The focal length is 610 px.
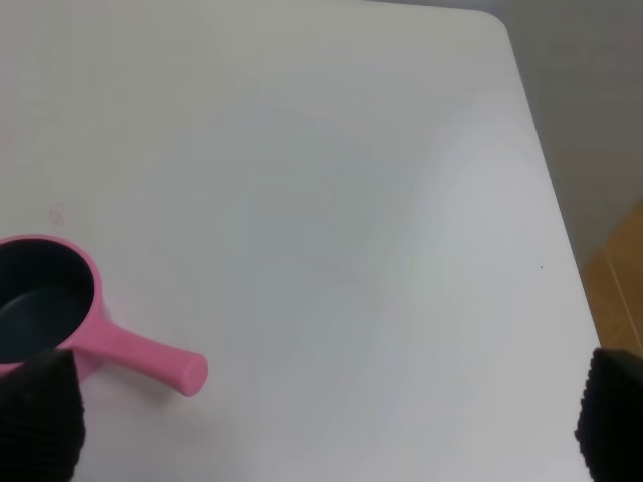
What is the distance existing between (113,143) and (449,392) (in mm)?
323

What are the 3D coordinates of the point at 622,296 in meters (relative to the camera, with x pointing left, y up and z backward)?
(-0.657, -0.122, -1.361)

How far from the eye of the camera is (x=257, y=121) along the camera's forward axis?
0.530 meters

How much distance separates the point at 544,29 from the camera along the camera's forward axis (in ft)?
2.439

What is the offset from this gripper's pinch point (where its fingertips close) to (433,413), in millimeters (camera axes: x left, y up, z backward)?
(-66, -78, -264)

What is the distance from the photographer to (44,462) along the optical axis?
0.104m

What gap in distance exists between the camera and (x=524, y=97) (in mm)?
586

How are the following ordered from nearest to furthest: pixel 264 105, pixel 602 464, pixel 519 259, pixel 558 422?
pixel 602 464
pixel 558 422
pixel 519 259
pixel 264 105

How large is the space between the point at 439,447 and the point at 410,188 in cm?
21.1

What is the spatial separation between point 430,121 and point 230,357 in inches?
11.38

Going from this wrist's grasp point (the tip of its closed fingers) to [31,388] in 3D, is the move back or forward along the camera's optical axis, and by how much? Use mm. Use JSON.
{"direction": "back", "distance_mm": 21}

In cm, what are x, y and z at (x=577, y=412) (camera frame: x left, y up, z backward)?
(-16.1, -10.9, -39.4)

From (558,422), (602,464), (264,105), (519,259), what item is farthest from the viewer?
(264,105)

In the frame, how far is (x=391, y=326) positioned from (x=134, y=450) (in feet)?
0.587

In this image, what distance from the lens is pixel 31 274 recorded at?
0.388m

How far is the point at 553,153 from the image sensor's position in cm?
93.6

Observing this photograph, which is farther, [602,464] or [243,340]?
[243,340]

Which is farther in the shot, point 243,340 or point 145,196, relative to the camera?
point 145,196

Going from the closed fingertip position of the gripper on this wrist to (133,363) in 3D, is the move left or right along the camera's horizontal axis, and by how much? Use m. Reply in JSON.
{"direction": "left", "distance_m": 0.104}

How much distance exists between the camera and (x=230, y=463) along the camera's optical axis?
0.354m

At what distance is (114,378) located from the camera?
1.244 ft

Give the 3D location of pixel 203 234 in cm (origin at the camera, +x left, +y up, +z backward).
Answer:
(8.9, 0.5, -45.1)

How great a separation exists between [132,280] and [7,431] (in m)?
0.340

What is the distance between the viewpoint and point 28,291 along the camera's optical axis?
396 millimetres

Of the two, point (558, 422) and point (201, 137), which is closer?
point (558, 422)

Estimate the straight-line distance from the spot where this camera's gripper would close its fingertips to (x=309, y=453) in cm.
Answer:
26.0

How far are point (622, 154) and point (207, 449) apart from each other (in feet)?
2.696
